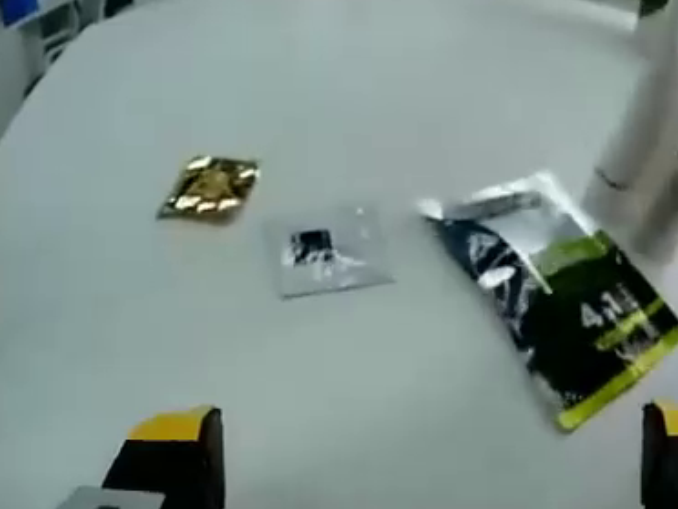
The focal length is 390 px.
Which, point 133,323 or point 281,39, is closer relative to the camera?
point 133,323

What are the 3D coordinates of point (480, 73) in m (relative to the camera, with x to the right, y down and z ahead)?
(0.157, -0.213, 0.394)

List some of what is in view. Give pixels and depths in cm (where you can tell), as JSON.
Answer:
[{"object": "sachet", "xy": [564, 300], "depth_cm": 19.0}, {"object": "clear packet", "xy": [319, 254]}]

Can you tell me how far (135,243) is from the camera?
0.234m

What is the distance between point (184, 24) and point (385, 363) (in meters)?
0.670

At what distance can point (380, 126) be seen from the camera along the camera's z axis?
310mm

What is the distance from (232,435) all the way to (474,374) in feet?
0.388

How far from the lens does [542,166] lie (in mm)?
276

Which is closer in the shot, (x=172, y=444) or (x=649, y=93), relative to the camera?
(x=172, y=444)

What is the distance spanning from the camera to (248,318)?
0.198m

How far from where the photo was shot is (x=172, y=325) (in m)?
0.195

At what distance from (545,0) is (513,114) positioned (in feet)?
2.887

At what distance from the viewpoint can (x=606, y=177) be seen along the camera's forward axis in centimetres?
21.7

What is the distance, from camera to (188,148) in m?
0.299

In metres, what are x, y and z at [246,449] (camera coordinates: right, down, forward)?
(-0.045, 0.086, 0.154)

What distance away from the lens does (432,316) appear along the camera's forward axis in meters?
0.195

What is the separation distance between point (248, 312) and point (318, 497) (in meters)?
0.099
